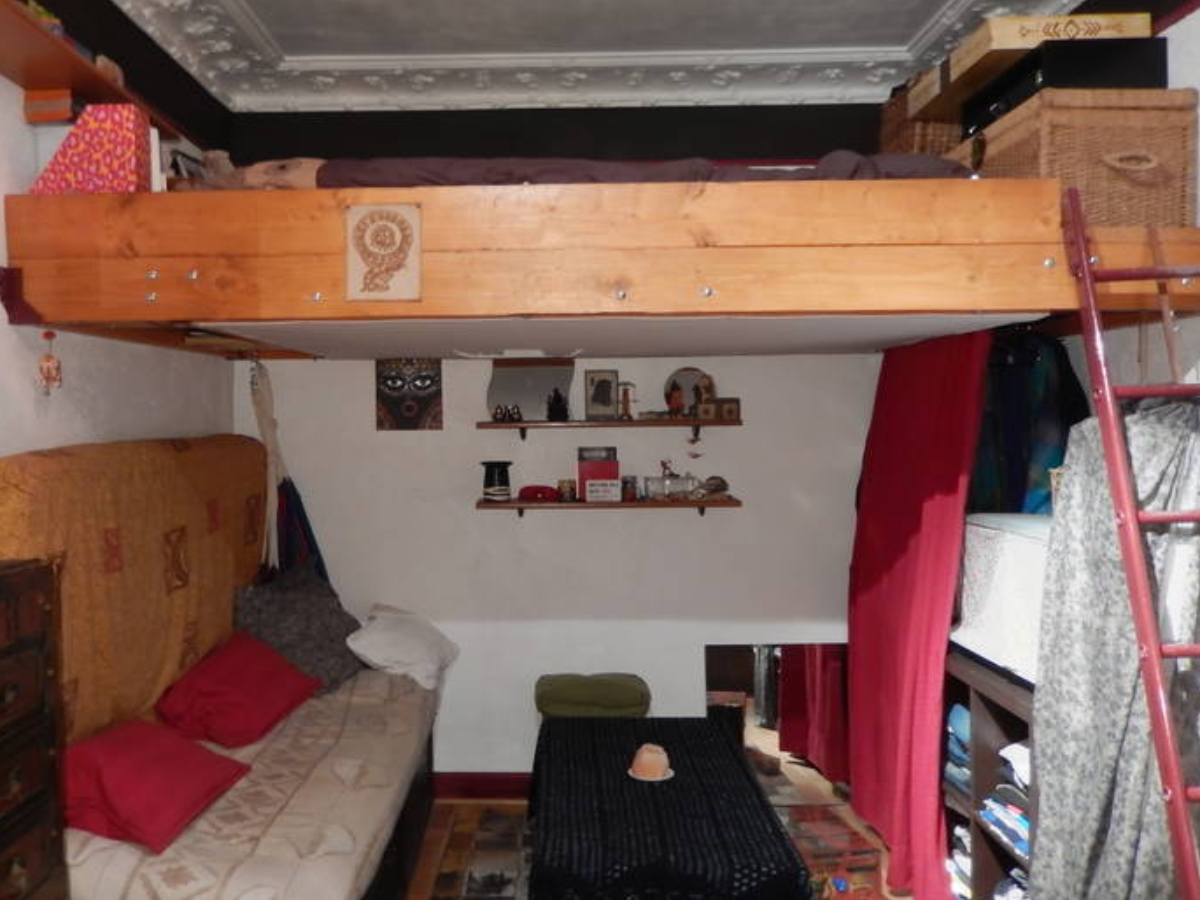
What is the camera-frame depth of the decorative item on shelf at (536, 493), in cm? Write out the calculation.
Edge pixels: (517, 494), (562, 494)
Physical size parallel to the image plane: about 16.9 cm
Apparent size = 562 - 517 = 45 px
Focal length: about 1000 px
Distance from the camera = focal length * physical size / apparent size = 1000 * 16.9 / 45 = 375.6 cm
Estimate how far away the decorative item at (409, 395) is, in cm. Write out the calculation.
Edge pixels: (409, 358), (409, 431)
Physical size parallel to the image plane: about 27.3 cm
Apparent size = 431 - 358 = 73 px
Distance from the camera = focal length * physical size / apparent size = 1000 * 27.3 / 73 = 374.0 cm
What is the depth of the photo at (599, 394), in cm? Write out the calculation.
Edge pixels: (601, 369), (601, 419)
Physical size parallel to the image plane: about 18.4 cm
Apparent size = 419 - 369 = 50 px
Distance from the camera = focal length * physical size / apparent size = 1000 * 18.4 / 50 = 368.0 cm
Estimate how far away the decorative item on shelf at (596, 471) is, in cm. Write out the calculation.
Edge pixels: (598, 446), (598, 502)
Physical size parallel to the image plane: about 20.1 cm
Apparent size = 502 - 446 = 56 px
Distance from the camera = focal length * physical size / apparent size = 1000 * 20.1 / 56 = 358.9 cm
